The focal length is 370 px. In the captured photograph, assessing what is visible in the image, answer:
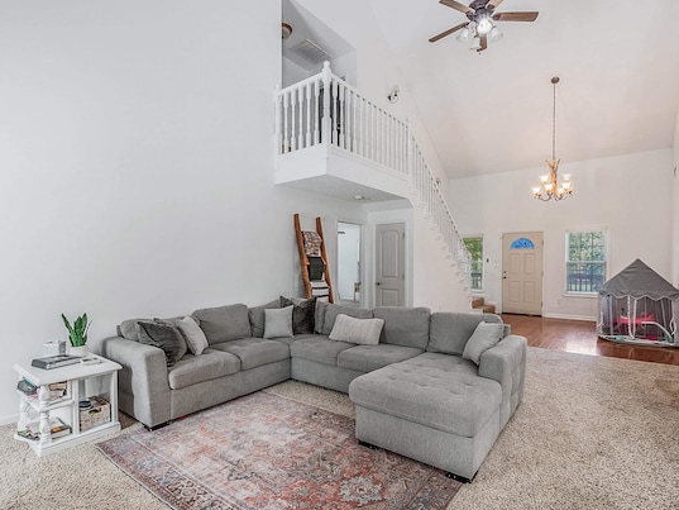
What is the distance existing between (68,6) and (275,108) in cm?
241

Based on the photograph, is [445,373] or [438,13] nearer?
[445,373]

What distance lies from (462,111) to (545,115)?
1.60 m

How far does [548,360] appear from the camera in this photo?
16.5ft

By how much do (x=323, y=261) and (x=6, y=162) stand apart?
3.82 meters

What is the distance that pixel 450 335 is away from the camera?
12.0ft

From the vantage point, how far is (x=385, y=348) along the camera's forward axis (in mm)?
3837

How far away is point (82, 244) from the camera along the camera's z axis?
343cm

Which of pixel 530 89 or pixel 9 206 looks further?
pixel 530 89

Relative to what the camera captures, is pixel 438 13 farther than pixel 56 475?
Yes

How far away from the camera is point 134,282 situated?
3.81 meters

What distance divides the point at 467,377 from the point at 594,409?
1594 mm

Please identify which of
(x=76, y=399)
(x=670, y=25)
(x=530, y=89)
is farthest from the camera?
(x=530, y=89)

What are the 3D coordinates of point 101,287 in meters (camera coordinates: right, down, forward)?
(-2.28, 0.32, 3.57)

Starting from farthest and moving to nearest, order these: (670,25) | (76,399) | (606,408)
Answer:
(670,25) → (606,408) → (76,399)

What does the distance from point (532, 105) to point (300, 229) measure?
5.38 m

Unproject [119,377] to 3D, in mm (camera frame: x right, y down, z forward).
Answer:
(-1950, 1088, 3296)

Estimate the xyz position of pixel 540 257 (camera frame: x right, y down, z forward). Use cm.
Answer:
(469, 6, 879)

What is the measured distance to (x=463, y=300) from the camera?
755 cm

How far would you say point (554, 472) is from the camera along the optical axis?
238cm

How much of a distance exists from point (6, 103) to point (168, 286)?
81.7 inches

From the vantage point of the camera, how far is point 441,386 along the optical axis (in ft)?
8.43

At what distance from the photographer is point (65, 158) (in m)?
3.33
